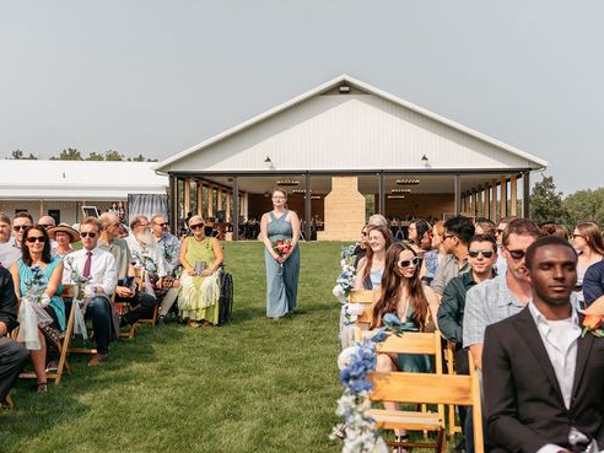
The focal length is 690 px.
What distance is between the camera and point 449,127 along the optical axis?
30.6m

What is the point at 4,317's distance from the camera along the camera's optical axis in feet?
21.1

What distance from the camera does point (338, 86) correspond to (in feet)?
102

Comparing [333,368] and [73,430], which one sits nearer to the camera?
[73,430]

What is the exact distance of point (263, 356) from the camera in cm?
883

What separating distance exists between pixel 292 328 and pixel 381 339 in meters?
6.58

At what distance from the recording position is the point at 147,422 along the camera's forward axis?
611 cm

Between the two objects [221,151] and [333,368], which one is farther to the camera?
[221,151]

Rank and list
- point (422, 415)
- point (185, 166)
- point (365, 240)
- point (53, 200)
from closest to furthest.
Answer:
point (422, 415)
point (365, 240)
point (185, 166)
point (53, 200)

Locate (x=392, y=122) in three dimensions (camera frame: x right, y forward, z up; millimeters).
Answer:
(4030, 31024, 4668)

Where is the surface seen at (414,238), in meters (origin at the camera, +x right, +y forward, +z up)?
(1.73, 10.67, -0.19)

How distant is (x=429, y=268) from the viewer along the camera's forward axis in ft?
31.5

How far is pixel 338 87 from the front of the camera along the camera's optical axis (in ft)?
102

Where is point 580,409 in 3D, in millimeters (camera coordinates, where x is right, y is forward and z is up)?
(1338, 3360, -881)

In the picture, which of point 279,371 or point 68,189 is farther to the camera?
point 68,189

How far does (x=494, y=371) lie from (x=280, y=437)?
110 inches

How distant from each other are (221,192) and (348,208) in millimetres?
11677

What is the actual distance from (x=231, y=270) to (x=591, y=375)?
1608cm

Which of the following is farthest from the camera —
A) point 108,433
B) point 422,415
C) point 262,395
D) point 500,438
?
point 262,395

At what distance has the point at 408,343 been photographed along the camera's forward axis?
214 inches

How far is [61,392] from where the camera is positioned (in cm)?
700

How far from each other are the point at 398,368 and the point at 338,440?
808 mm

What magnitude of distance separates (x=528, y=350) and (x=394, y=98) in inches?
1095
